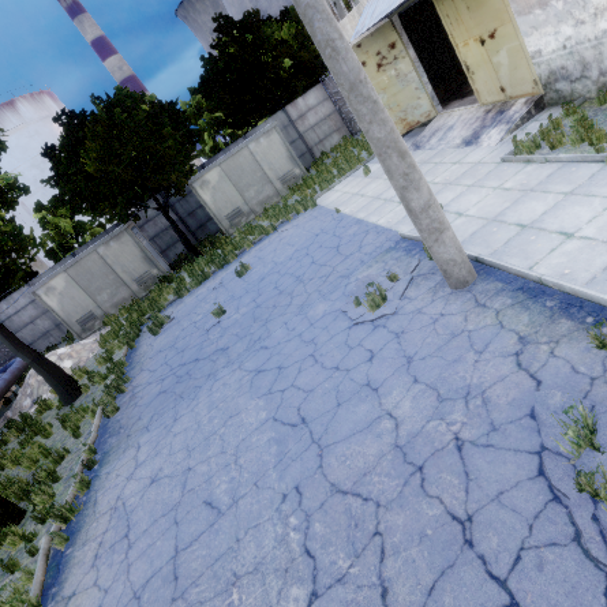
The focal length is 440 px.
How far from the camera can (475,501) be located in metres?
4.27

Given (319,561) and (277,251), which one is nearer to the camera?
(319,561)

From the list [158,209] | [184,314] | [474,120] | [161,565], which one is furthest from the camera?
[158,209]

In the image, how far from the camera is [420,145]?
50.9 feet

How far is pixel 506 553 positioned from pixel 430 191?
469 cm

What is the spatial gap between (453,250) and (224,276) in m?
11.6

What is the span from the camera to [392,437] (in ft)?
18.2

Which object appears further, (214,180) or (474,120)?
(214,180)

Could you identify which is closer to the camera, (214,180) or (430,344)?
(430,344)

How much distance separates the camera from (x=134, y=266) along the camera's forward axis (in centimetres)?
2248

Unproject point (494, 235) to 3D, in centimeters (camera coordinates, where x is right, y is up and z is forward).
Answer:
(353, 127, 776)

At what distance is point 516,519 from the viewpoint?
392 centimetres

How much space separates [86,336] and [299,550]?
21.0m

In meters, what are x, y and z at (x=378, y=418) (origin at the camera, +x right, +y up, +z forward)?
(1.02, -1.51, 5.94)

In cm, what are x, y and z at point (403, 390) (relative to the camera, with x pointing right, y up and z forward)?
(139, -118, 606)

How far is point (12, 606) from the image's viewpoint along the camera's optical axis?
7.41 metres

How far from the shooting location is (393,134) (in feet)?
19.8

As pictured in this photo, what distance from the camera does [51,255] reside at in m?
32.2

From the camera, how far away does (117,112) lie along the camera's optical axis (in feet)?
60.7

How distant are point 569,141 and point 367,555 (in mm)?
8924

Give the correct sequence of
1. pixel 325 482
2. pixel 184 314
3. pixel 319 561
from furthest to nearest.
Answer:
pixel 184 314 > pixel 325 482 > pixel 319 561

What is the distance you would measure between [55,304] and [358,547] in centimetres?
2175

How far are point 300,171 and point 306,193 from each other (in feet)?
12.1
